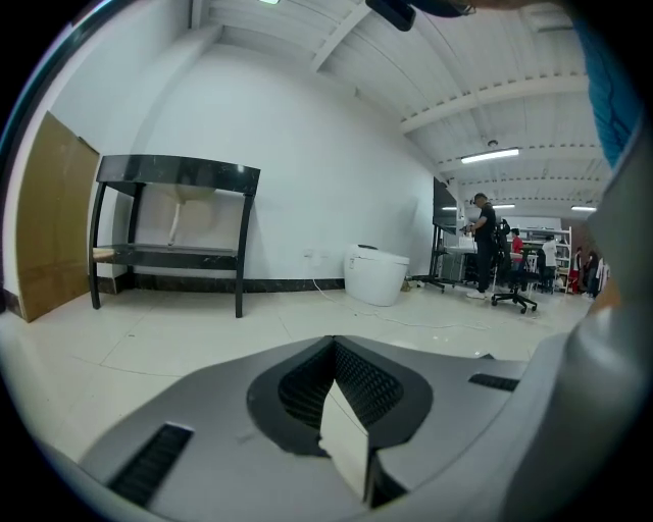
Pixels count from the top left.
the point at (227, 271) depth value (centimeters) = 119
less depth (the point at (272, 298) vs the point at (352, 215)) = point at (272, 298)
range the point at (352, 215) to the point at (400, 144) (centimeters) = 188
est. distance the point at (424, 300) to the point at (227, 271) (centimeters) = 205
